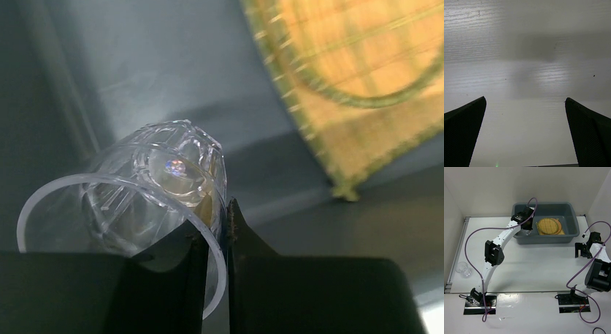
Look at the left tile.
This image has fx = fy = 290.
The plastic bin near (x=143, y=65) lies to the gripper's left.
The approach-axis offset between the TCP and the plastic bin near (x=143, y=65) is 15 cm.
